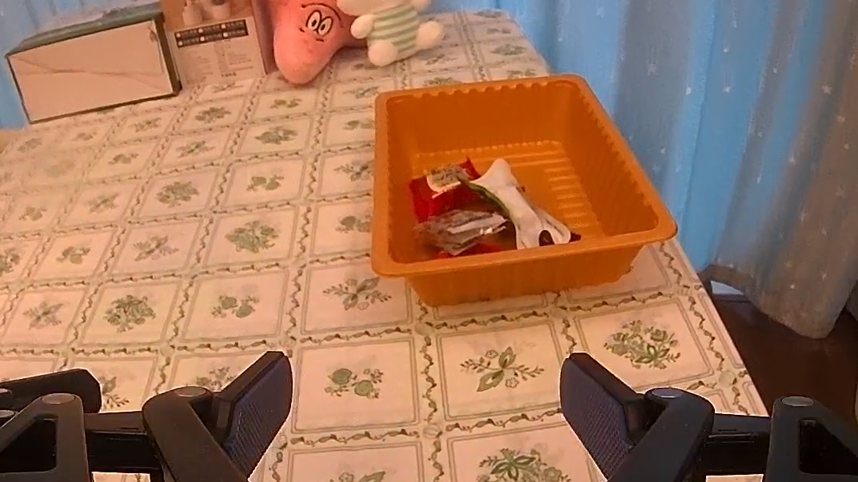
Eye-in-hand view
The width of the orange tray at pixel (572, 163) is 21.3 cm.
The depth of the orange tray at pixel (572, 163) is 58.1 cm.
